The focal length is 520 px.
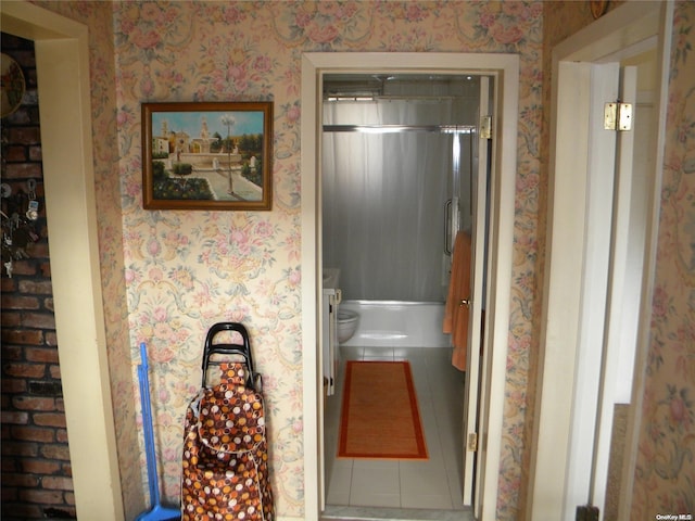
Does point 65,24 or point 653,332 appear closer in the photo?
point 653,332

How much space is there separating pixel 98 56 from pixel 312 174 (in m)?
0.92

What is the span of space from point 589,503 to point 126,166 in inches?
91.6

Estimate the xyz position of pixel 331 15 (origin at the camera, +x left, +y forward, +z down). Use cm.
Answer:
(6, 204, -95)

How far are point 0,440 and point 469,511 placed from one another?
83.6 inches

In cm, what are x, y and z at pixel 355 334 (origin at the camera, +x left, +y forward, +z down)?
(-7, 473, 67)

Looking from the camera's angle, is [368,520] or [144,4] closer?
[144,4]

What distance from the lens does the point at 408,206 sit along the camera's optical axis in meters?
4.56

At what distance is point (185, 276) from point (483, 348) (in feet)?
4.43

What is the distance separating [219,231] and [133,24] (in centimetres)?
89

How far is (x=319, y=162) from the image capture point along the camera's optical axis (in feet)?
7.16

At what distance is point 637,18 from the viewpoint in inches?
54.2

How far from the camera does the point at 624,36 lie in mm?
1529

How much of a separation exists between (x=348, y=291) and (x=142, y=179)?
2.83 m

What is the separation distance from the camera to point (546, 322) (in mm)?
1984

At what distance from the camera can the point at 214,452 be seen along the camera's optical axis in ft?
7.40

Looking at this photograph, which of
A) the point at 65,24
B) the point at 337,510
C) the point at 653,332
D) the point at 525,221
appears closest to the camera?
the point at 653,332

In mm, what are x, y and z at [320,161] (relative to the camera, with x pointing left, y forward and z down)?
(111, 2197, -416)

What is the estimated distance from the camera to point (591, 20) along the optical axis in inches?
65.3

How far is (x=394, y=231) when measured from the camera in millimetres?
4633

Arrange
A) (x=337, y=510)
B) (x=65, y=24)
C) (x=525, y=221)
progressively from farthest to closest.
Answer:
(x=337, y=510) > (x=525, y=221) > (x=65, y=24)

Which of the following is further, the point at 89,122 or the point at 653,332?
the point at 89,122

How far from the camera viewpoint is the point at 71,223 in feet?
6.33
